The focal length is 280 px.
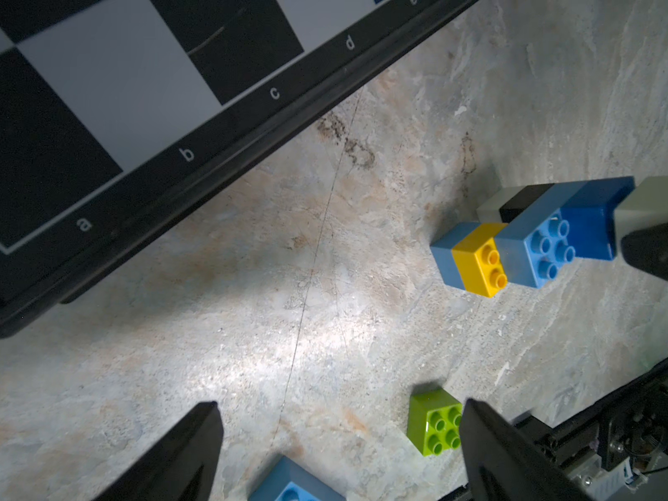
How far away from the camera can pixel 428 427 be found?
18.9 cm

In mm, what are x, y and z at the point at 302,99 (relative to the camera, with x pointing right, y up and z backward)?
(-13, 56, -113)

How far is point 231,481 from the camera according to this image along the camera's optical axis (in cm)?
16.1

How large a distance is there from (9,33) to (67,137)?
0.028 m

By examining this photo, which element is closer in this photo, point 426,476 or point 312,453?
point 312,453

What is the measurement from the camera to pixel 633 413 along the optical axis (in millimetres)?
314

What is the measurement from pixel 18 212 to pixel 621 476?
0.577 metres

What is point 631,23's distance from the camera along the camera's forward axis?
0.252m

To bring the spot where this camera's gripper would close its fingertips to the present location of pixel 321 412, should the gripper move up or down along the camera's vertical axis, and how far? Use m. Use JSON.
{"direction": "down", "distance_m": 0.045}

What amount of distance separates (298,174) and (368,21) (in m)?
0.072

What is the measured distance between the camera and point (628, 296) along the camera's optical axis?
30.3 cm

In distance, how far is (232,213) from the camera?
0.482ft

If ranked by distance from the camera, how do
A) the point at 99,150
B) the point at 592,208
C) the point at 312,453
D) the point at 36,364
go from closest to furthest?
the point at 99,150 < the point at 36,364 < the point at 592,208 < the point at 312,453

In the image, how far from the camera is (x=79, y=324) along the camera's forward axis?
0.421ft

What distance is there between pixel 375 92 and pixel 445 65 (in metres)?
0.057

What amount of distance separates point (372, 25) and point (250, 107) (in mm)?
64

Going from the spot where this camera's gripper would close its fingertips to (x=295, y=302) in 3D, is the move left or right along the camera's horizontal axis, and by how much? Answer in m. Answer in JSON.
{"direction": "left", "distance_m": 0.024}

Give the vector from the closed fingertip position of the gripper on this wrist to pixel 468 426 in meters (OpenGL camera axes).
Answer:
(0.041, -0.001, 0.006)

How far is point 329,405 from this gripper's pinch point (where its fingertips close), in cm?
9.5

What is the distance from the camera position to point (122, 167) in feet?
0.314

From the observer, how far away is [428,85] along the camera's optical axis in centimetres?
18.2

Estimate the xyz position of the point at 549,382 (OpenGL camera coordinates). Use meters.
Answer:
(0.209, -0.119, -0.266)

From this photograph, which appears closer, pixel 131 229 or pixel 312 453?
pixel 131 229

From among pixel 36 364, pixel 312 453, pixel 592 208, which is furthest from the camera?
pixel 312 453

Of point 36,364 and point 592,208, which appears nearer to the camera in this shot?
point 36,364

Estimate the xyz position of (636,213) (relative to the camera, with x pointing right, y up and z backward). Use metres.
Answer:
(0.151, 0.017, -0.138)

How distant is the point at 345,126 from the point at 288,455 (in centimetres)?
19.0
